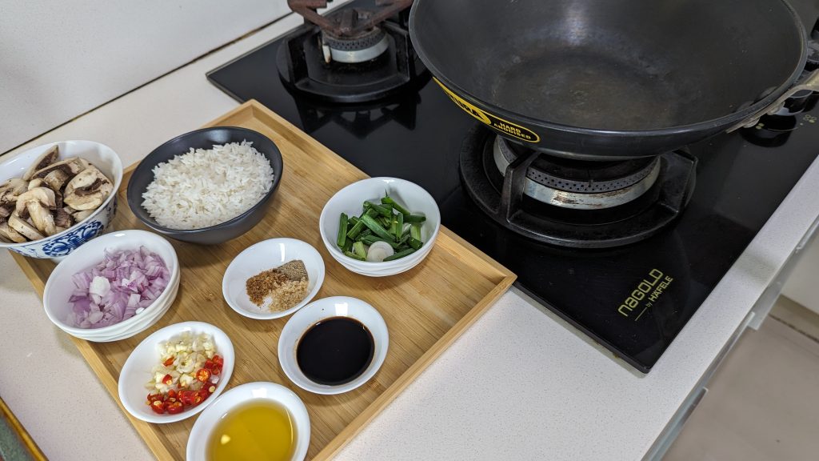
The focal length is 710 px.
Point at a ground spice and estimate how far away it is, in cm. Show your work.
Position in the image: (278, 286)
Edges: (249, 297), (307, 276)
Size in pixels = sqrt((307 - 249)**2 + (297 - 276)**2) = 62 px
True size ~ 5.2 cm
Distance from the camera = focal length * true size / size in pixels = 710 * 5.2 / 62 = 59.5 cm
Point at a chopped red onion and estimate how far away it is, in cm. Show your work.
Position in the image: (117, 288)
Edges: (65, 319), (164, 261)
Size in pixels = sqrt((164 - 65)**2 + (319 - 261)**2) = 115 px
True size ~ 9.5 cm
Distance from the camera = focal length * true size / size in pixels = 710 * 9.5 / 115 = 58.7 cm
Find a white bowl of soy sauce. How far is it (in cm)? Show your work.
Position in the image: (333, 344)
Edges: (281, 364), (385, 326)
Size in pixels = sqrt((385 - 281)**2 + (364 - 326)**2) = 111 px
True size ~ 8.9 cm
Distance from the camera = focal length * true size / size in pixels = 710 * 8.9 / 111 = 56.9 cm
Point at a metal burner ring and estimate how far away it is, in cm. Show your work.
Position in the image: (581, 189)
Edges: (501, 172), (645, 192)
Size in pixels = sqrt((645 - 501)**2 + (192 - 172)**2) = 145 px
True size ~ 12.8 cm
Distance from the camera = focal length * true size / size in pixels = 710 * 12.8 / 145 = 62.7 cm
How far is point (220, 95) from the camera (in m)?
0.838
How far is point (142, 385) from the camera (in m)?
0.545
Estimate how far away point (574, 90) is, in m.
0.676
